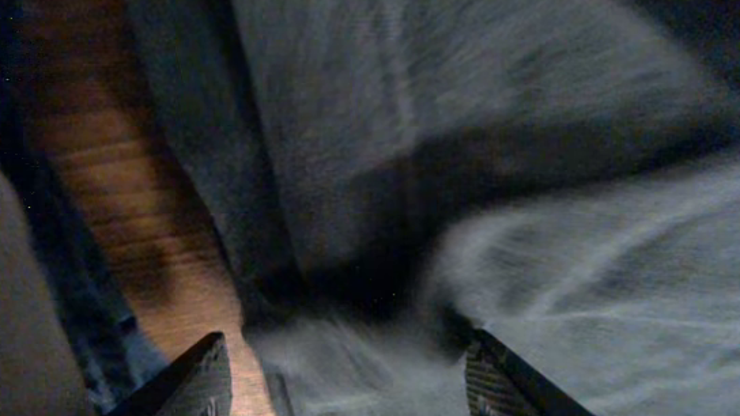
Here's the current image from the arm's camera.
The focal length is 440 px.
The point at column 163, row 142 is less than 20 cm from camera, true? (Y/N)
Y
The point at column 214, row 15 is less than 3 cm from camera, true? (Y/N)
N
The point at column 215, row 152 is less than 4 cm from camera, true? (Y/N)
N
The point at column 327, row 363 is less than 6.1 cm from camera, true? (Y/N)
N
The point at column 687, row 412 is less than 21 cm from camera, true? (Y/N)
Y
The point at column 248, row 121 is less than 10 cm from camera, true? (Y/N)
Y
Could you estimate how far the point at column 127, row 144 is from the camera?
roughly 8.6 cm
